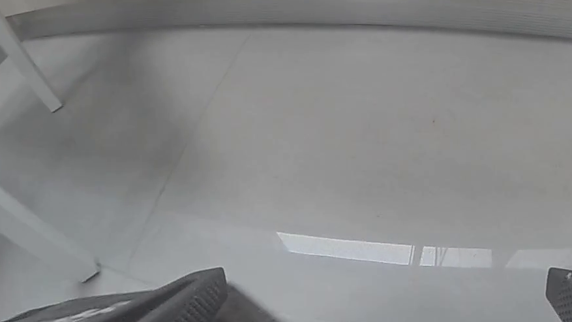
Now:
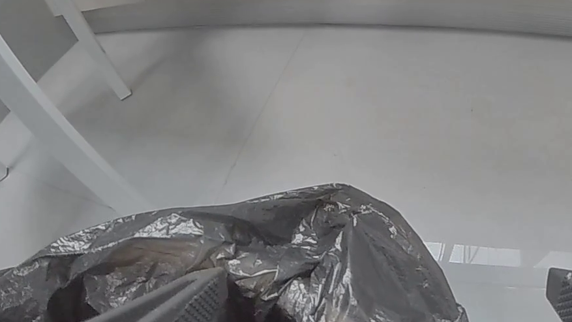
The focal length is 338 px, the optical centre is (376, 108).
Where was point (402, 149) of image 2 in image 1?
[353, 168]
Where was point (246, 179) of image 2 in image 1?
[176, 206]
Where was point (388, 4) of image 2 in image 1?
[340, 0]
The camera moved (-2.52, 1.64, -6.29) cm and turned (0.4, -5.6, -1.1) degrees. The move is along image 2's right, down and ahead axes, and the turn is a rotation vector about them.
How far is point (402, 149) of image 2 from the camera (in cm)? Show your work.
Match in image 1: (353, 168)
Lens distortion: small
With the camera's turn undone = (353, 168) rotated by (-0.4, 5.6, 1.1) degrees = (385, 170)
Parallax in y = 170 - 149 = 21 px
Pixels from centre = 170 - 108 = 62 px
Depth = (focal length × move down - pixels from centre × move ahead) / parallax = (338 × 1.64 - 62 × (-6.29)) / 21 = (554.32 - (-389.98)) / 21 = 944.3 / 21 = 45.0 cm
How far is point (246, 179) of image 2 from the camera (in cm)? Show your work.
Match in image 1: (176, 206)
Lens distortion: too large to triangulate
Depth by eye ≈ 43.4 cm
